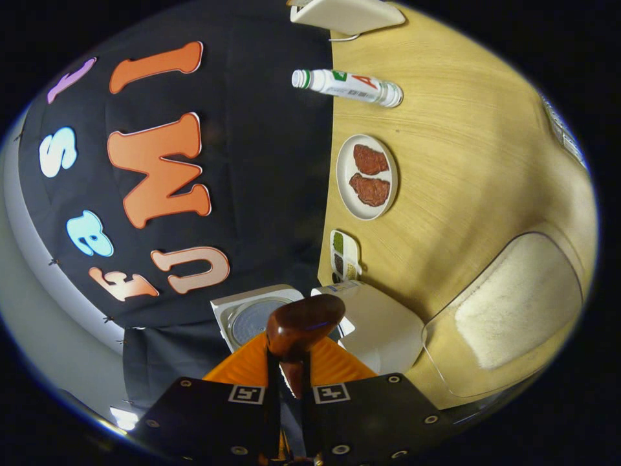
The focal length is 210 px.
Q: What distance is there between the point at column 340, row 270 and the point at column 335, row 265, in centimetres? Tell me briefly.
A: Best guess: 4.0 cm.
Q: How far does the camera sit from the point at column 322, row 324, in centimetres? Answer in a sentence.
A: The camera is 8.5 cm from the point at column 322, row 324.
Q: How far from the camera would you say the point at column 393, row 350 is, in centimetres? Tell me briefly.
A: Depth: 26.2 cm.
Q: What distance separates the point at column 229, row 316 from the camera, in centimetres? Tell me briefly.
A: 40.3 cm or so.
